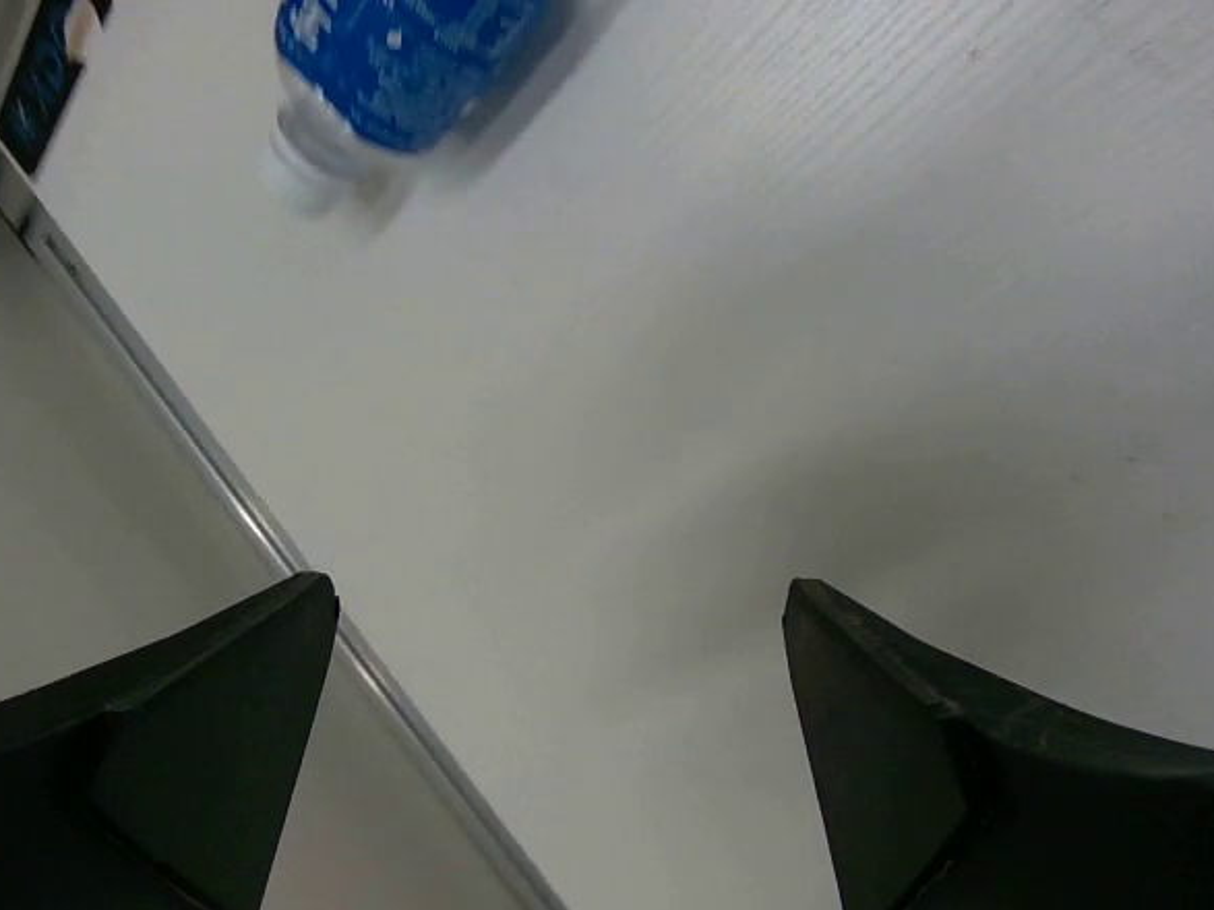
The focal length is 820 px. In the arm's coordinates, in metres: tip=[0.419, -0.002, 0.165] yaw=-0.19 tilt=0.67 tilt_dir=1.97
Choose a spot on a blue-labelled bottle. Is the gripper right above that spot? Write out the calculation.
Blue-labelled bottle: at (381, 73)
Going straight down, the gripper lands at: (749, 417)
Error right in the picture ≈ -0.099 m
Error up in the picture ≈ 0.105 m
Picture right, in the arm's axes = (cos(yaw), sin(yaw)) = (cos(-0.19), sin(-0.19)) = (0.982, -0.189)
Picture up, in the arm's axes = (-sin(yaw), cos(yaw)) = (0.189, 0.982)
Move = error right × picture right + error up × picture up = -0.099 × (0.982, -0.189) + 0.105 × (0.189, 0.982) = (-0.077, 0.122) m
Goal = tip + move = (0.419, -0.002) + (-0.077, 0.122) = (0.342, 0.120) m
Length of the move = √((-0.077)² + 0.122²) = 0.144 m
Lined up (within 0.02 m)? 0.144 ≥ 0.02, so no
